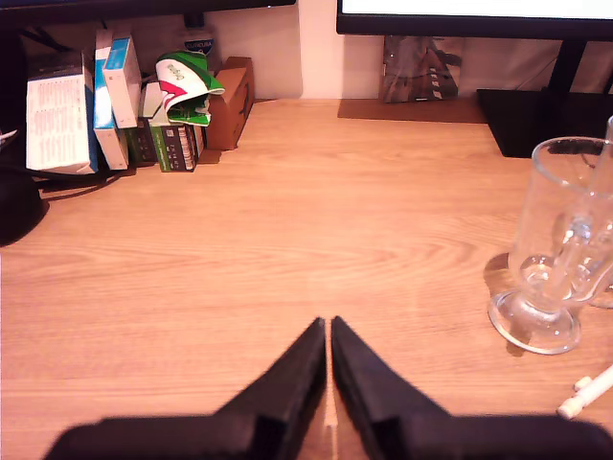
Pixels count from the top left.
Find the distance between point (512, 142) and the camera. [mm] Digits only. 475
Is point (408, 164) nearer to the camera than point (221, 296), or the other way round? point (221, 296)
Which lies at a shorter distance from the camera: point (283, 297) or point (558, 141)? point (558, 141)
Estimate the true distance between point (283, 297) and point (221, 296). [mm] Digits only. 42
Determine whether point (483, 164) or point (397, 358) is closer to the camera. point (397, 358)
